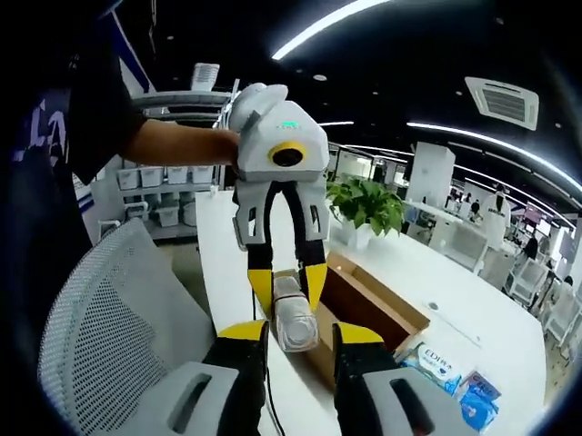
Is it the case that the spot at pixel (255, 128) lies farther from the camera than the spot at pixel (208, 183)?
no
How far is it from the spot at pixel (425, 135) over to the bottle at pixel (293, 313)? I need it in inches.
Straight line: 229.1 in.
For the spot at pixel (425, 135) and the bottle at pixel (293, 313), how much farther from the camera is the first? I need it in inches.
Depth difference is 150.4 in.
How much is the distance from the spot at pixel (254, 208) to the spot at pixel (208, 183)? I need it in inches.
89.1 in
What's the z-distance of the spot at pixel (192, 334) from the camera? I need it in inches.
The spot at pixel (192, 334) sits about 10.3 in away.
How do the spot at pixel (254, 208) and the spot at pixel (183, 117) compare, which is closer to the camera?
It looks like the spot at pixel (254, 208) is nearer.
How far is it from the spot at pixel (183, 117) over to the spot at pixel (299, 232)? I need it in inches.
It's about 147.1 in.
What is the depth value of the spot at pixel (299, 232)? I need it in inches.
The camera is 7.2 in from the spot at pixel (299, 232).
